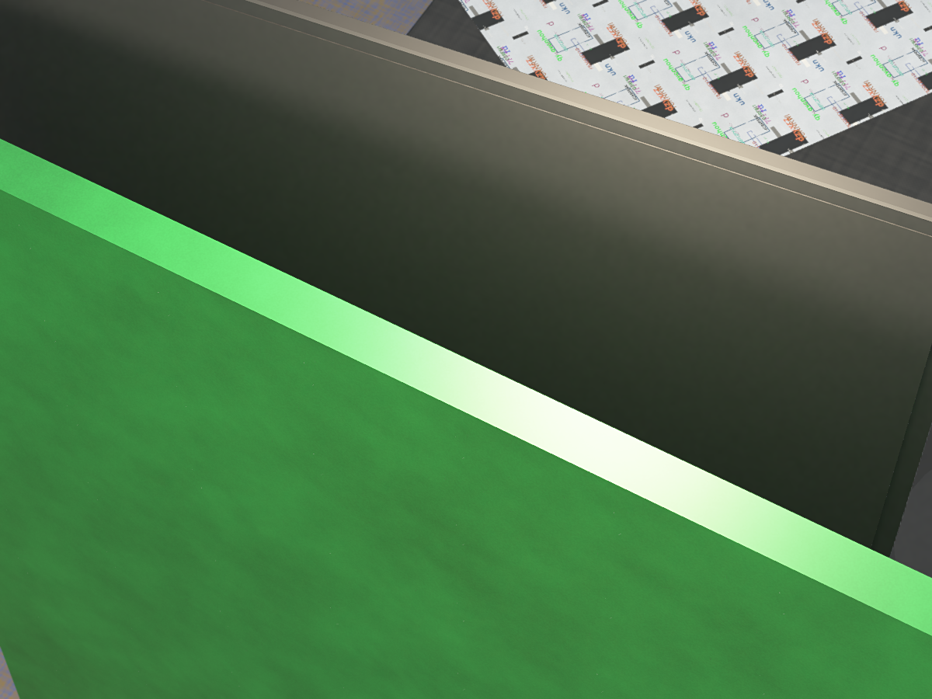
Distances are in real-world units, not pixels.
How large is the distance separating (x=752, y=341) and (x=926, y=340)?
0.078 m

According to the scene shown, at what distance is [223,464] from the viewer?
949mm

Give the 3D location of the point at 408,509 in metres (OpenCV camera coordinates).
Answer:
(-0.022, 0.062, 0.891)

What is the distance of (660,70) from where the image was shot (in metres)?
1.406

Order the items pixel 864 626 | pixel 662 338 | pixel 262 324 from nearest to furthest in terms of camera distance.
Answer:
pixel 864 626 < pixel 262 324 < pixel 662 338

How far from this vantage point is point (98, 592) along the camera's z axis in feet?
3.745

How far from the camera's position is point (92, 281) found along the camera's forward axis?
2.900 feet

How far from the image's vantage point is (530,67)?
1407mm

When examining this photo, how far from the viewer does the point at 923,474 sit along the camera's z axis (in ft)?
4.066

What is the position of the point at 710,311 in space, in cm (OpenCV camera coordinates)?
(10.0, -1.6, 93.7)

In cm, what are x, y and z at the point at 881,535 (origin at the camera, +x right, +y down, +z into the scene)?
(18.5, 8.3, 102.0)

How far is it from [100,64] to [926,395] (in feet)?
1.221

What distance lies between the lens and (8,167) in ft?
2.858

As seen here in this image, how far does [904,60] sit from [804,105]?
7.4 cm

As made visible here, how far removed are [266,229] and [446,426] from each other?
23.2 centimetres

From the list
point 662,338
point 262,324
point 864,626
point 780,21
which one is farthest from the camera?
point 780,21

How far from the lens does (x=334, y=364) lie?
2.733 feet

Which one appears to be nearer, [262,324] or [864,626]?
[864,626]

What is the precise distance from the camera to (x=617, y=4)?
4.712ft

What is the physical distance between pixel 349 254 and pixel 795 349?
0.676 feet

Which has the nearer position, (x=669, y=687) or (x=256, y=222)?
(x=669, y=687)

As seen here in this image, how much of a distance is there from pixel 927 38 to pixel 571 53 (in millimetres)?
222
